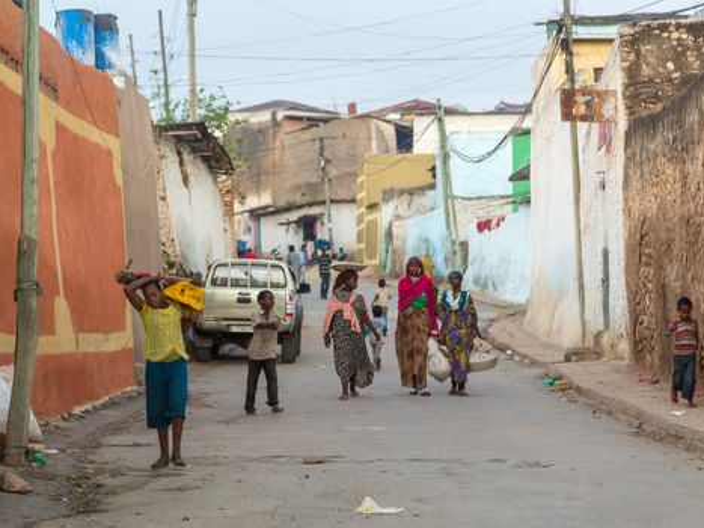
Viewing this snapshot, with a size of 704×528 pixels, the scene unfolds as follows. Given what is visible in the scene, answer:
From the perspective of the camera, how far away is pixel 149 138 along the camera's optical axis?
25571mm

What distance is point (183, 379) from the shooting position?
36.9ft

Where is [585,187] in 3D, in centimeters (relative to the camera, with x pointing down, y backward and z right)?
(-141, -2664, 433)

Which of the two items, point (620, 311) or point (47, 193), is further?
point (620, 311)

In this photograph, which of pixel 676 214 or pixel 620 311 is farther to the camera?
pixel 620 311

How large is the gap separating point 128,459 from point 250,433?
218cm

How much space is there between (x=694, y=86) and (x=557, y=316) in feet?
44.5

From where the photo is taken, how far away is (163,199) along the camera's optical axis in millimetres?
30660

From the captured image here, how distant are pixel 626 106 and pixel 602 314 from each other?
14.1 ft

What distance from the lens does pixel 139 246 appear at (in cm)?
2248

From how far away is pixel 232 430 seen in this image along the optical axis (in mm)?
14168

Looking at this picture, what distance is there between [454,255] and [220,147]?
12985 millimetres

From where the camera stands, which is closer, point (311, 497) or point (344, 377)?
point (311, 497)

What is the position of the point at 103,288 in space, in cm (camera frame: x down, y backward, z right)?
(30, -1753, -305)

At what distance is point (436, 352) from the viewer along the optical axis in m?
18.0

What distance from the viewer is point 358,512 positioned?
8.74 m

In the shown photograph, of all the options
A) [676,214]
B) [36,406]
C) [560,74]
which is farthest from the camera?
[560,74]

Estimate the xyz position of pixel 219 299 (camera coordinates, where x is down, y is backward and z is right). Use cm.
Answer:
(60, -2437, -226)

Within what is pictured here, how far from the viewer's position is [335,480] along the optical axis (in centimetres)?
1026

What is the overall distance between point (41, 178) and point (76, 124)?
2295 millimetres

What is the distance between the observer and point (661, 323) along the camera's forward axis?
18.8 m

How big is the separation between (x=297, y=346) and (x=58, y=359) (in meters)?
11.0

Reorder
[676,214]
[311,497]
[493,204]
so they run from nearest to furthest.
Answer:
[311,497], [676,214], [493,204]
